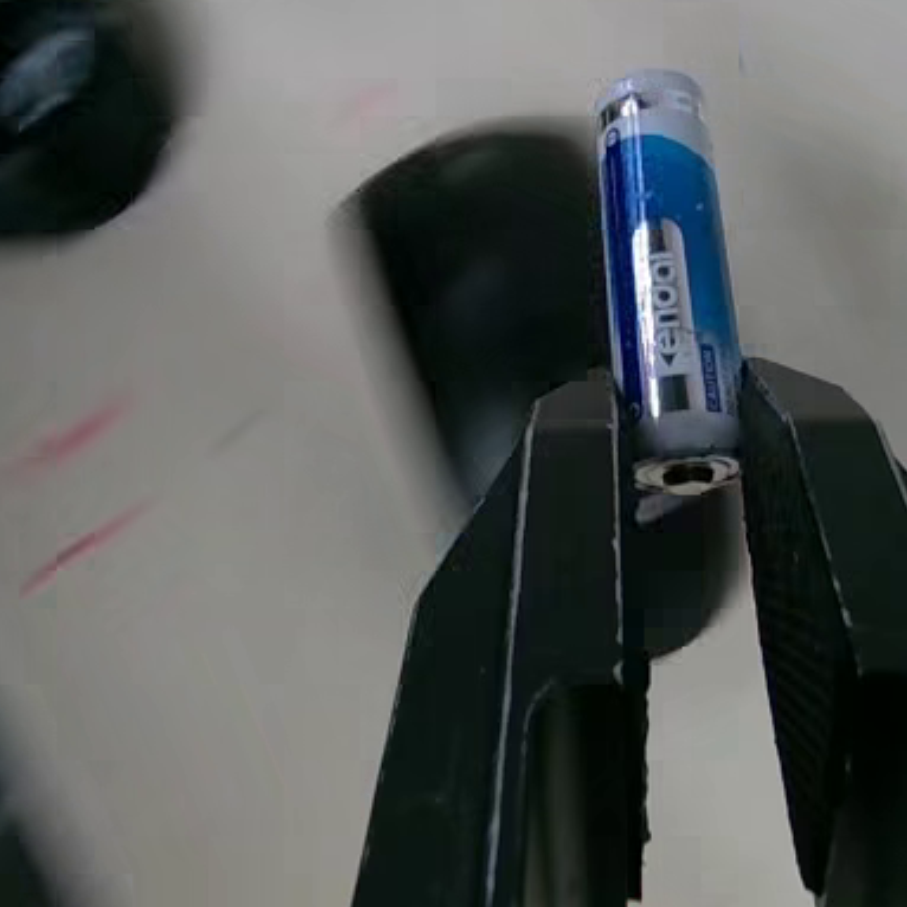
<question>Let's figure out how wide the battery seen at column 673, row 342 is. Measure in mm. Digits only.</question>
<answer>14</answer>
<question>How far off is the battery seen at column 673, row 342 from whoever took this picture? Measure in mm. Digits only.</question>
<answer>99</answer>
